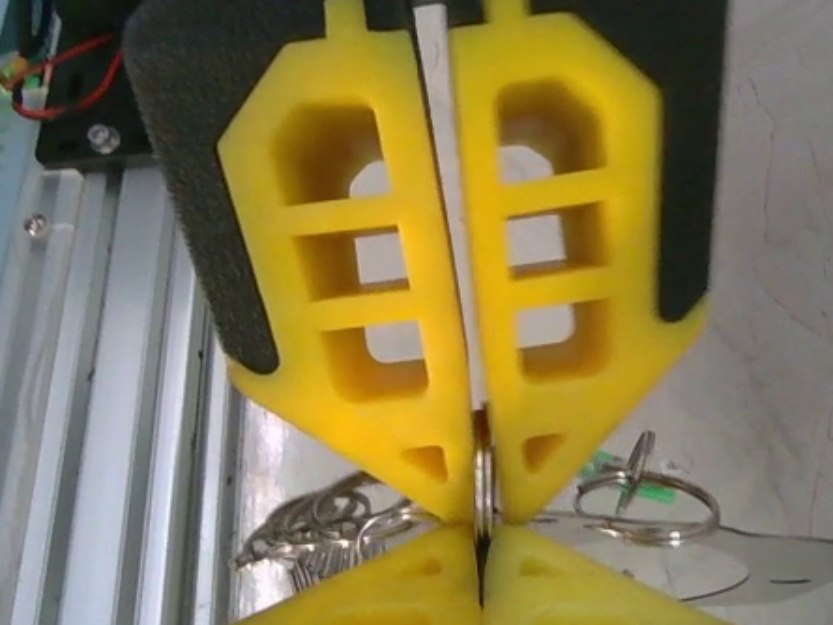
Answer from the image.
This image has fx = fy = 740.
the flat blade located at column 759, row 564 lateral side vs the fingertips:
right
forward reach from the gripper tips to the flat blade located at column 759, row 564 (cm):
12.1
